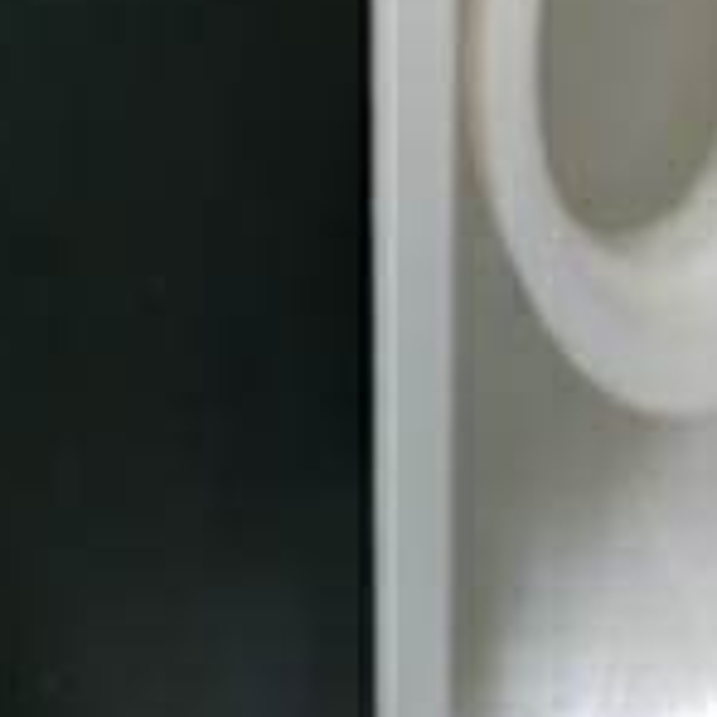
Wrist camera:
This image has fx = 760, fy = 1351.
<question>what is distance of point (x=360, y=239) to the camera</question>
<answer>Looks like 99 mm.</answer>
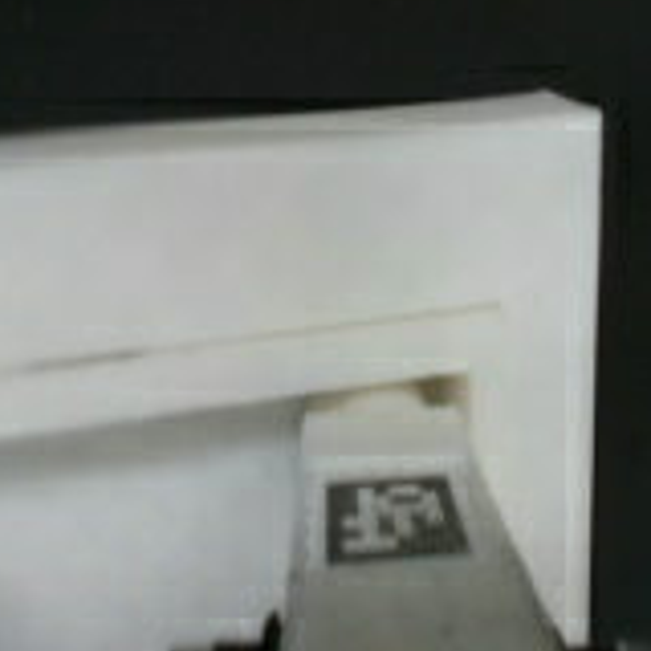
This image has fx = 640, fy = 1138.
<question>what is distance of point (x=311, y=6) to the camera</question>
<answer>Looks like 146 mm.</answer>
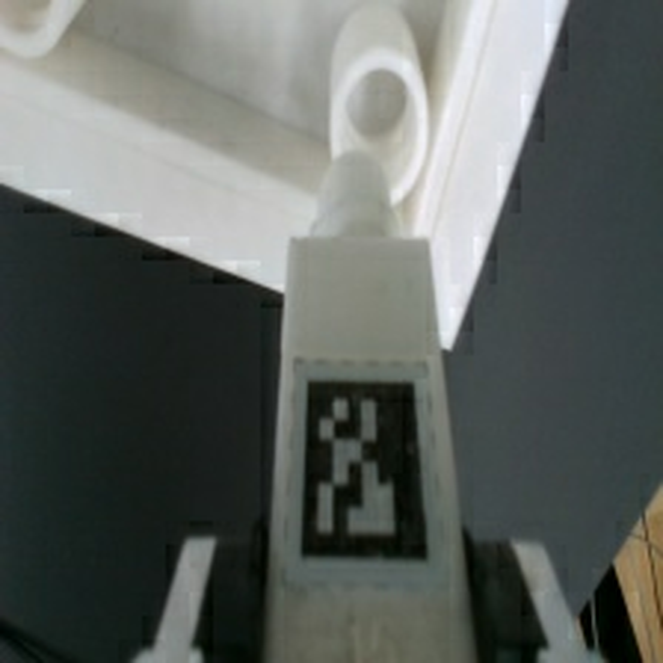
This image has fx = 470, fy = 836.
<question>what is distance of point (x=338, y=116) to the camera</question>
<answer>Looks like 157 mm.</answer>
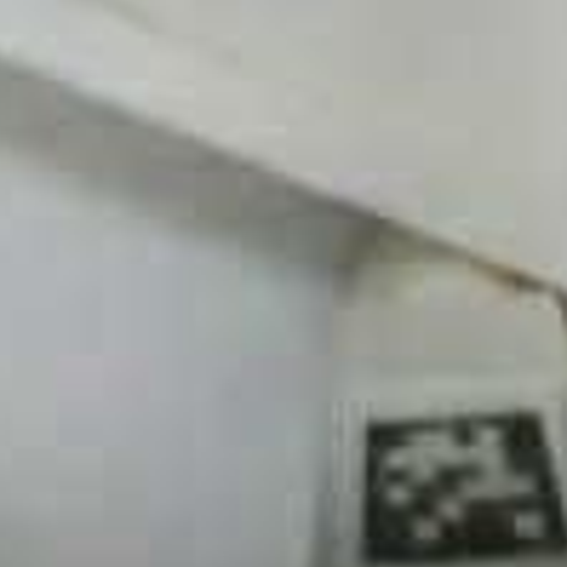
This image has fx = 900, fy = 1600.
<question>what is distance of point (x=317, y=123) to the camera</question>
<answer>Looks like 123 mm.</answer>
